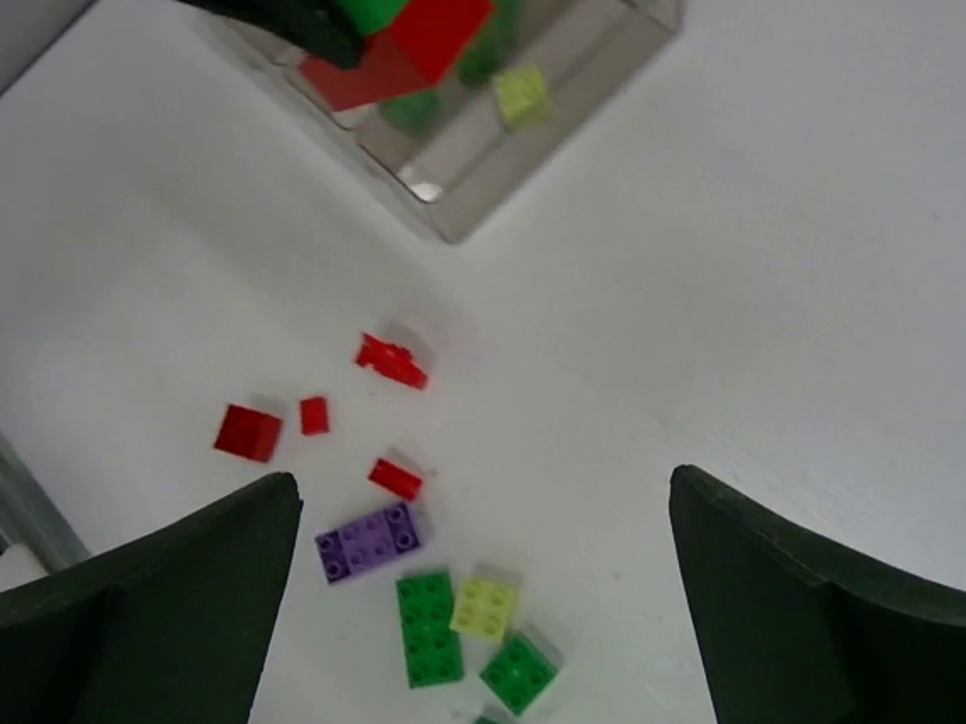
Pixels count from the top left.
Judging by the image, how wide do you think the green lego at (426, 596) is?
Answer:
2.8 cm.
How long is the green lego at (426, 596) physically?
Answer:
6.3 cm.
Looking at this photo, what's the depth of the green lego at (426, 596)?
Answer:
39.7 cm.
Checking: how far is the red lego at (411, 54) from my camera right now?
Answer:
17.0 cm.
